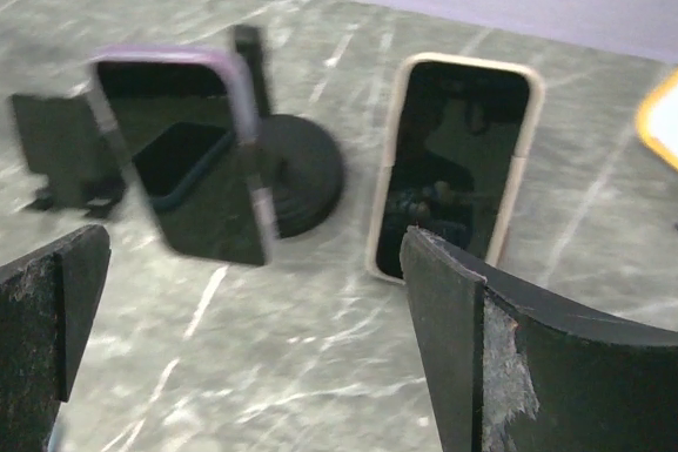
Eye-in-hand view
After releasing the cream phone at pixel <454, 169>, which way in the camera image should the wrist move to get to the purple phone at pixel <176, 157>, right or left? left
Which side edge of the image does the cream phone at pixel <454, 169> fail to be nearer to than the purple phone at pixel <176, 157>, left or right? left
